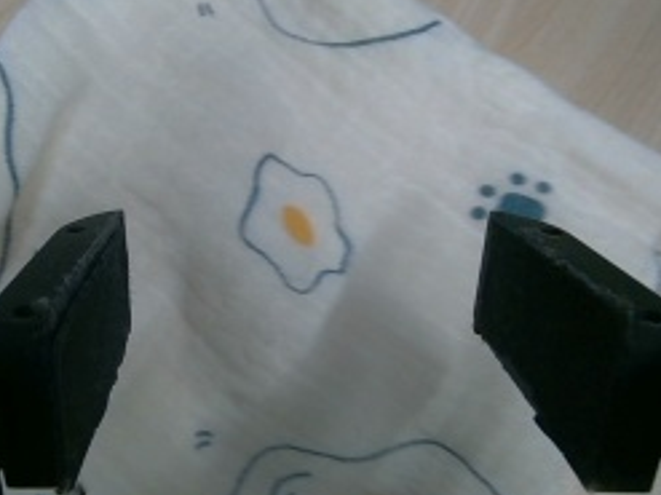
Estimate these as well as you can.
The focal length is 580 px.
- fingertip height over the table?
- approximately 0.03 meters
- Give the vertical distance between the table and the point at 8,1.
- approximately 0.00 meters
